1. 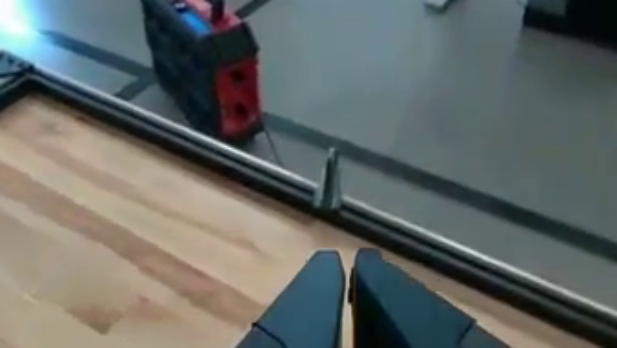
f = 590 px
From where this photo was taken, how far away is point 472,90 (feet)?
7.4
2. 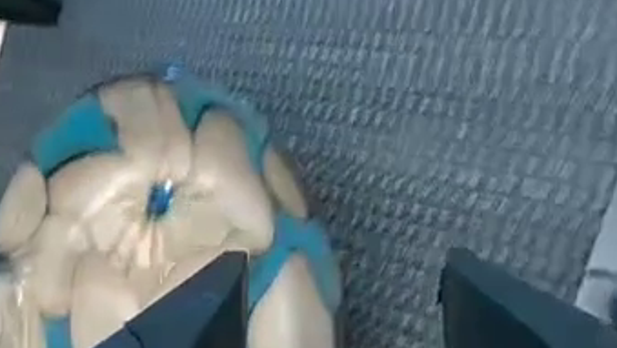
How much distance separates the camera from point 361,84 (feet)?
0.7
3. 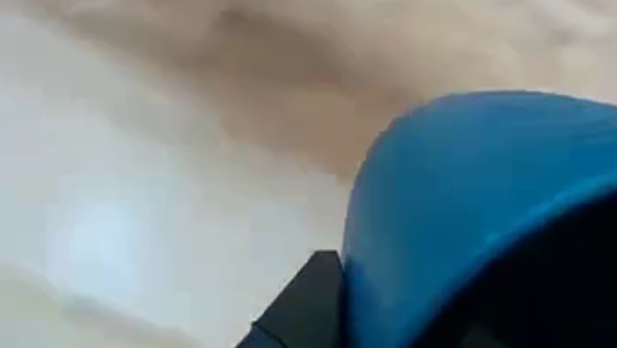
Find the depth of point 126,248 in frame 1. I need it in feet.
1.8
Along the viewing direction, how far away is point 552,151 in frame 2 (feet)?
0.6
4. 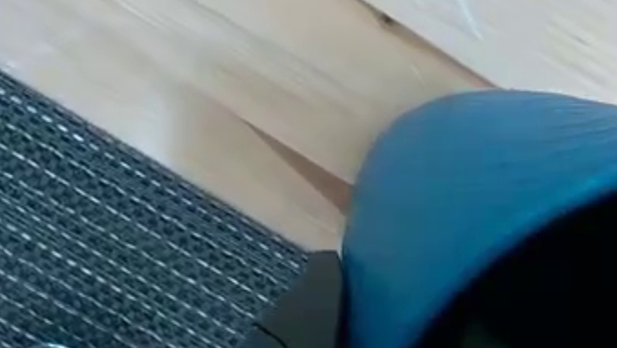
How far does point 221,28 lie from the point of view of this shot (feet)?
0.6
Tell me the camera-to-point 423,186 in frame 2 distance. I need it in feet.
0.7
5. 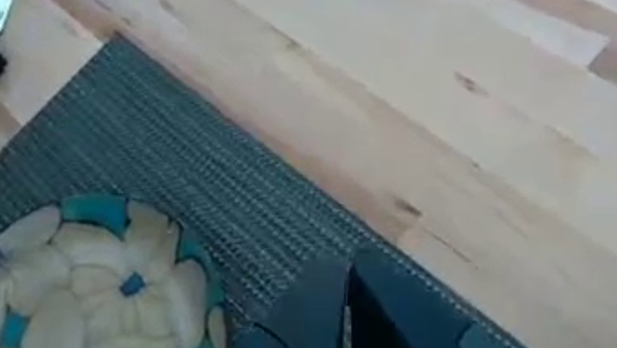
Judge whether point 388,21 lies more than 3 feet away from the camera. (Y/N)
N
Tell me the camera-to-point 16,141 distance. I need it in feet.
1.5
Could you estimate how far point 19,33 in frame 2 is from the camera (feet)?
1.2
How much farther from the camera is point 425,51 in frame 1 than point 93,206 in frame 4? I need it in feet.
7.5
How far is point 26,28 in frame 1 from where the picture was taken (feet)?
8.5
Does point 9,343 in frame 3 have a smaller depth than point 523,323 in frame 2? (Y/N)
N
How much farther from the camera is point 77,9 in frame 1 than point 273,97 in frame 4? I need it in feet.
8.3
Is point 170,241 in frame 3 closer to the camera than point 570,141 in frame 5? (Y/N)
Y
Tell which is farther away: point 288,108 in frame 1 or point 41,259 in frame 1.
point 288,108 in frame 1
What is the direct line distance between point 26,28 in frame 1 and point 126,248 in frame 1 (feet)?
7.9
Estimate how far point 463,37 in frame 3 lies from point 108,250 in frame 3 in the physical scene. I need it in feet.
0.5
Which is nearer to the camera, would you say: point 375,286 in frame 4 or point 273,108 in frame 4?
point 375,286 in frame 4
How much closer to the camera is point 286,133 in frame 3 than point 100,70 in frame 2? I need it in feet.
0.3
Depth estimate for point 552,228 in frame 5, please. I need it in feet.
1.1
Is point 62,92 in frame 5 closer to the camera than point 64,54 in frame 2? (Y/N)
N
